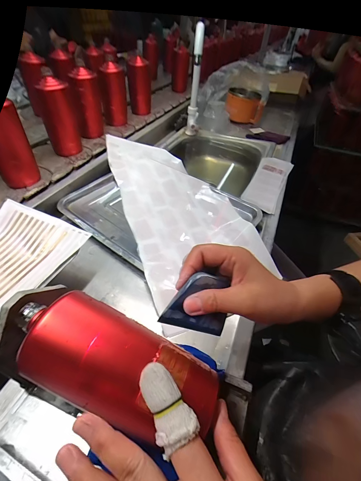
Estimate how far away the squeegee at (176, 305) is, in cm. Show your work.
Endpoints: (159, 316), (222, 331)
True span ~ 6.6 cm
Span in pixels = sqrt((222 - 159)**2 + (331 - 316)**2) = 65 px
Focal length ~ 240 px
Distance from the camera = focal length * true span / span in pixels = 240 * 6.6 / 65 = 24.4 cm
